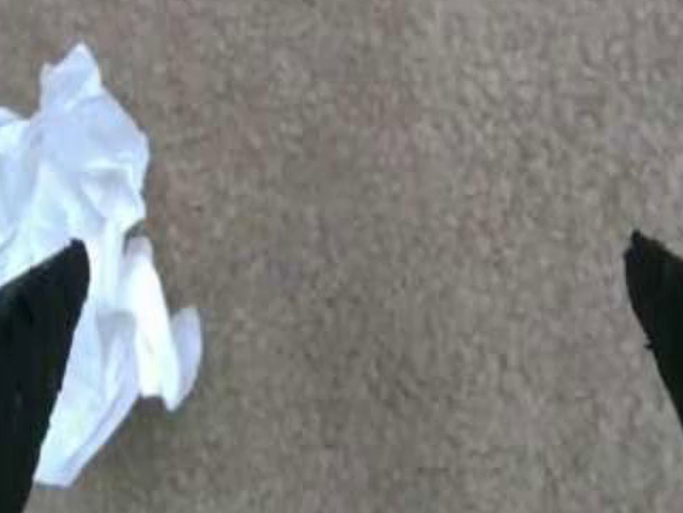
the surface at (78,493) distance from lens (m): 0.17
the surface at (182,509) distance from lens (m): 0.17
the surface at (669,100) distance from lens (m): 0.16
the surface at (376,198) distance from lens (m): 0.17
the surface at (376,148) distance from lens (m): 0.17
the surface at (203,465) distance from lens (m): 0.17
